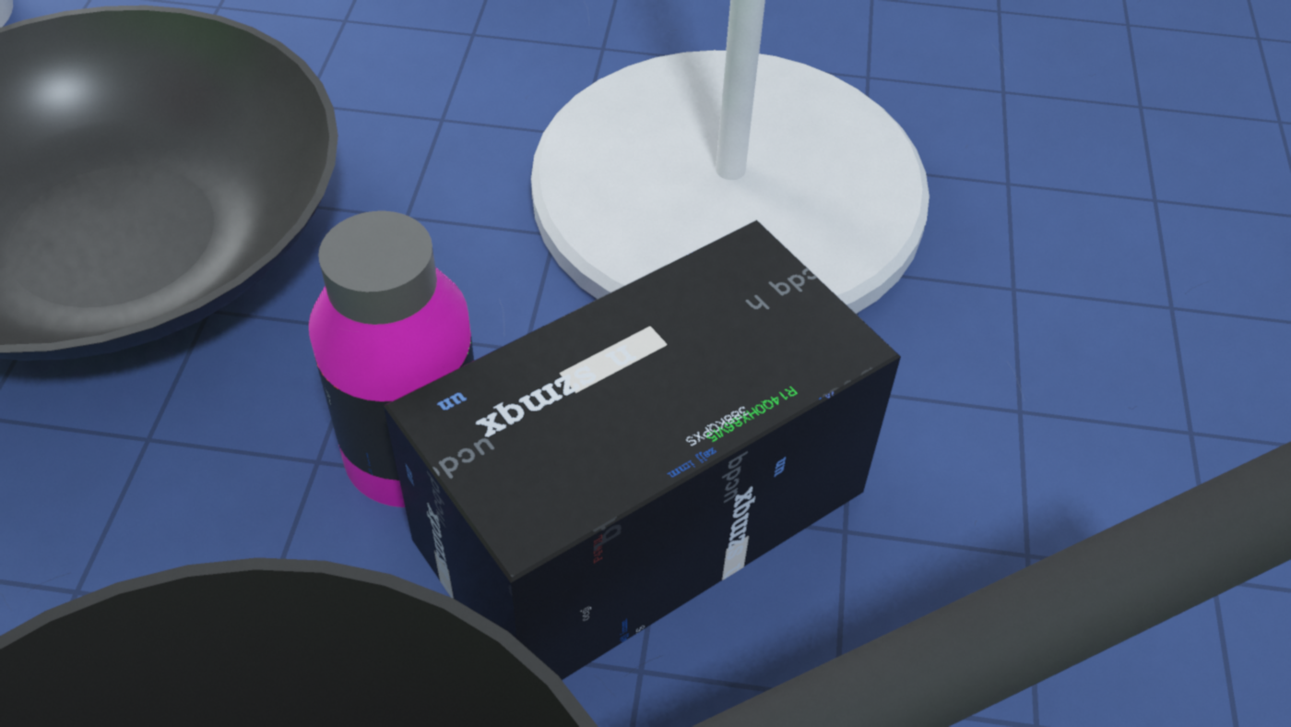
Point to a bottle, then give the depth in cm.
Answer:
(382, 336), 35.2 cm

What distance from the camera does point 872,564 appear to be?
1.305 feet

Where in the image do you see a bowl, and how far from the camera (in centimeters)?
[147,172], 49.2 centimeters

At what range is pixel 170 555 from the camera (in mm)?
393

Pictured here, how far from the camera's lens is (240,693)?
32.3 cm

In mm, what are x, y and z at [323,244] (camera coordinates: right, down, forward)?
(-86, -32, 351)

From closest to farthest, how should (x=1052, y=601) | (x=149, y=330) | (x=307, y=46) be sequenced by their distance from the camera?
(x=1052, y=601) → (x=149, y=330) → (x=307, y=46)

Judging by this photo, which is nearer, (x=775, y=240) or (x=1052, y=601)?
(x=1052, y=601)

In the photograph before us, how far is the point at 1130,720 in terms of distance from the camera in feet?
1.207

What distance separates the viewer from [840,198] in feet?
1.570

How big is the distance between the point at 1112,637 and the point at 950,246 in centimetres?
23.9

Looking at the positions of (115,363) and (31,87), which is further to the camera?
(31,87)

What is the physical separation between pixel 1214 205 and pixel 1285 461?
25.5 centimetres

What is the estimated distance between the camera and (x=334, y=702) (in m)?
0.330

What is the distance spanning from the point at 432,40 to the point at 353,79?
4.0 cm

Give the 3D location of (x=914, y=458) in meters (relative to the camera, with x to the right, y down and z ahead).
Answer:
(0.087, 0.031, 0.423)

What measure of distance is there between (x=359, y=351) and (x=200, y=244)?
0.481ft

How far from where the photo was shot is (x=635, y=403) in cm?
34.7

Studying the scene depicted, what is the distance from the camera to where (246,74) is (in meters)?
0.495
